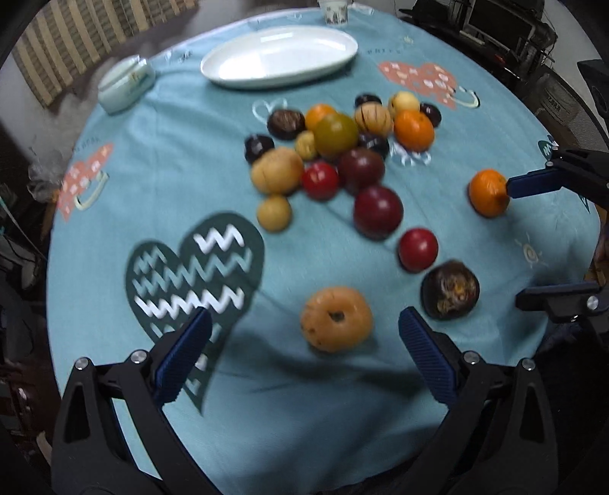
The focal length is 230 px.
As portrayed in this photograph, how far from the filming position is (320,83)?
0.26 m

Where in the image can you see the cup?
[335,11]

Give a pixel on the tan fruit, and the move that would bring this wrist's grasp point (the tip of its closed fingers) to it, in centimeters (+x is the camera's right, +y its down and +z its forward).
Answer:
(335,320), offset (1.9, 1.1, 0.0)

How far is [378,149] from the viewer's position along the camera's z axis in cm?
19.1

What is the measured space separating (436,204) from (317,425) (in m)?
0.20

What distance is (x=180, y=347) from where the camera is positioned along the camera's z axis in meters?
0.07

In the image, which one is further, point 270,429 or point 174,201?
point 174,201

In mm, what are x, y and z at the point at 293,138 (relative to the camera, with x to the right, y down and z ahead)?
(-11, -103, 217)

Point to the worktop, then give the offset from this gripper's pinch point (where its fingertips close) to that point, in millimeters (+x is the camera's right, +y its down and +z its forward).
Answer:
(113, 213), offset (-221, -68, 74)

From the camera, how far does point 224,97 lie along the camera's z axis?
0.26 meters

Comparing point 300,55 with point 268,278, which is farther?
point 300,55

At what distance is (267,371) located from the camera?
14.3 centimetres

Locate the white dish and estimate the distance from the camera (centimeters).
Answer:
(279,57), 30.1 centimeters

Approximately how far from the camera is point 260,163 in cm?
17.0

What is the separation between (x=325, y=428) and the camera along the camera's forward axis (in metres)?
0.12

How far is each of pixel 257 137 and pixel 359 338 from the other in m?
0.19

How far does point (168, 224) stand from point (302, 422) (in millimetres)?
201

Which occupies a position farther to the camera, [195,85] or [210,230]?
[195,85]

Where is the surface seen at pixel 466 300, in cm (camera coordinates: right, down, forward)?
(11.2, 4.1, 13.0)

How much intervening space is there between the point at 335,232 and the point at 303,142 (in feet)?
0.28

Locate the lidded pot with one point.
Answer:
[128,83]

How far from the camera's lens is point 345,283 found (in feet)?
0.54
